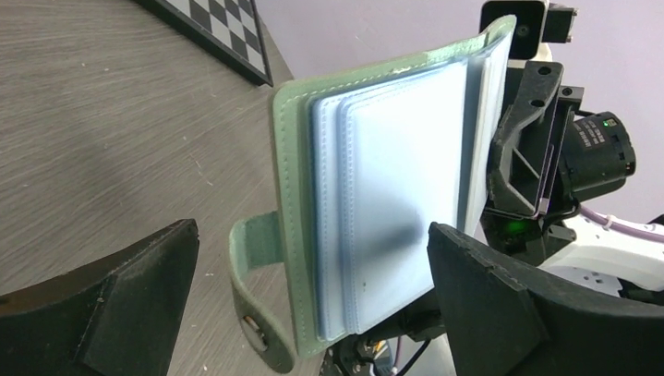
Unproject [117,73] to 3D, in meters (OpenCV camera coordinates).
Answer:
(-0.189, -0.101, 0.341)

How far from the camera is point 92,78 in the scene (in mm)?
315

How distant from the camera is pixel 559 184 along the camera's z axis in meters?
0.328

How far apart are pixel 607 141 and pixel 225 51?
1.354ft

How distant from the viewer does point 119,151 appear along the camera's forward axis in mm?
313

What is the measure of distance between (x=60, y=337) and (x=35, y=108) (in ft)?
0.856

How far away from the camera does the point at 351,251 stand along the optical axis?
0.447 ft

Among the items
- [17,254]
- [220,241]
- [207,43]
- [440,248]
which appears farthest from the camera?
[207,43]

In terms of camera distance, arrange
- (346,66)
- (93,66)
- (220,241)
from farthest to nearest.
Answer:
(346,66)
(220,241)
(93,66)

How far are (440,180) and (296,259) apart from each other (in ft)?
0.216

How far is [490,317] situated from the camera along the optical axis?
0.097 meters

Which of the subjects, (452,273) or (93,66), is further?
(93,66)

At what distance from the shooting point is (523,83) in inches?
9.87

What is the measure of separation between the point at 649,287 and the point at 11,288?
57.7 centimetres

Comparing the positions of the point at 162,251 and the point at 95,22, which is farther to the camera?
the point at 95,22

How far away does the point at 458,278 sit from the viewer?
117 mm

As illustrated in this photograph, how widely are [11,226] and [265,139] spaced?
34.3cm

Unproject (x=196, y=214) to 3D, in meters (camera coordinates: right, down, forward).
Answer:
(-0.126, 0.025, 0.365)

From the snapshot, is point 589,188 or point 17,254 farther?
point 589,188

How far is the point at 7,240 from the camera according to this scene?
0.219 metres

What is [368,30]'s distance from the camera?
69.3 cm

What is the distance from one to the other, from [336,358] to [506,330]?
1.402 ft

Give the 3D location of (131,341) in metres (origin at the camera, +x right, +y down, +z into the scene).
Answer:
(-0.048, 0.037, 0.095)
